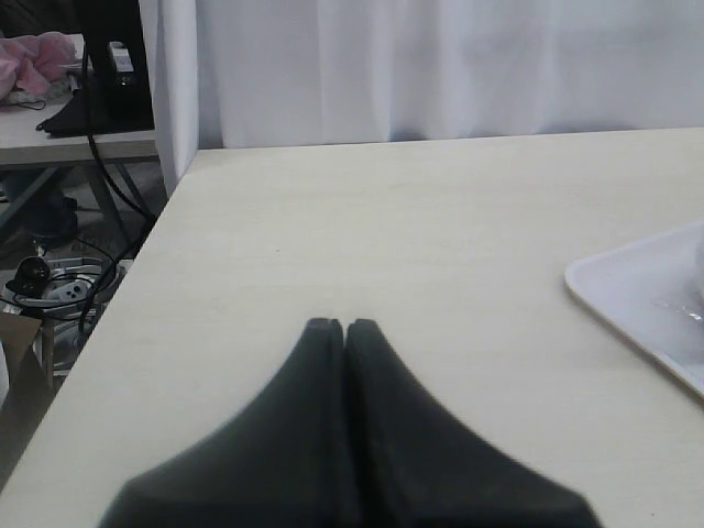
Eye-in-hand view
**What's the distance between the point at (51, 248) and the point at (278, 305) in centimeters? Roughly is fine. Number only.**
152

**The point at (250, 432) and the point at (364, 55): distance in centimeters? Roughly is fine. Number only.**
60

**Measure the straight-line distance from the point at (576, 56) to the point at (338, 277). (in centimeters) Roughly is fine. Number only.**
41

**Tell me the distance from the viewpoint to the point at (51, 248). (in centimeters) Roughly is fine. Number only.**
167

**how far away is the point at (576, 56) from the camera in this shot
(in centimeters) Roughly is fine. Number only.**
64

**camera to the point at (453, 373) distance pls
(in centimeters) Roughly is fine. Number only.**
35

